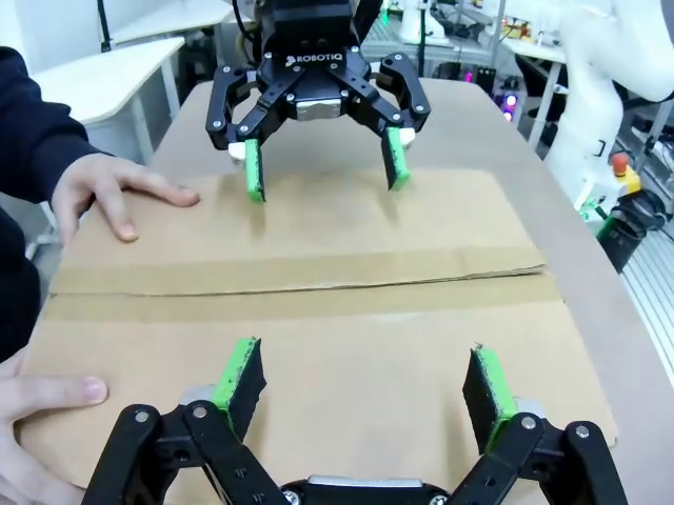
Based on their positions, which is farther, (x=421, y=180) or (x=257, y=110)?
(x=421, y=180)

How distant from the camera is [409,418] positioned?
169 mm

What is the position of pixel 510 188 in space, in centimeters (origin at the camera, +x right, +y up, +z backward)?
(23.2, 9.3, -47.4)

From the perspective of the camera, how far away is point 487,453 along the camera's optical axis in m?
0.081

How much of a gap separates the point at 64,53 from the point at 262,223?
170.9 centimetres

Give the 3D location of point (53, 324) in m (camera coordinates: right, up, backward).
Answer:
(-0.183, -0.043, -0.196)

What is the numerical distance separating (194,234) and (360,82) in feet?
0.502

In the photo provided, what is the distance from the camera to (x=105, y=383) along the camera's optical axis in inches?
6.85

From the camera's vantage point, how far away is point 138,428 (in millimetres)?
87

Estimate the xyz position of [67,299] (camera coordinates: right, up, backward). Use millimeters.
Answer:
(-180, -27, -210)

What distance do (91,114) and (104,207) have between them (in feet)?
1.958

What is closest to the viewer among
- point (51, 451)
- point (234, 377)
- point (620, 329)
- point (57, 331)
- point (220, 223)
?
point (234, 377)

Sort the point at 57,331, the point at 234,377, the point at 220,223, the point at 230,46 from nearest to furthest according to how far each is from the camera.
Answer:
1. the point at 234,377
2. the point at 57,331
3. the point at 220,223
4. the point at 230,46

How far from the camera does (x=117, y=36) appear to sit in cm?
127.9

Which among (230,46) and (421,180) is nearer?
(421,180)

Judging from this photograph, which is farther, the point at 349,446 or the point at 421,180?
the point at 421,180

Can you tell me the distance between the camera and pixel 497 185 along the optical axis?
29.6 centimetres

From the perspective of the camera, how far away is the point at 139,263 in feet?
0.766

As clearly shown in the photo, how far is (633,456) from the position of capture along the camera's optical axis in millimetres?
228

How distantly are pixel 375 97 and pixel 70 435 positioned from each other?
10.73 inches

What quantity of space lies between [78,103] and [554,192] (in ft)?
3.253

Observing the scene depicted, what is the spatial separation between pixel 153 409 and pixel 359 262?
0.531 ft

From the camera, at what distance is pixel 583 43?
46.6cm
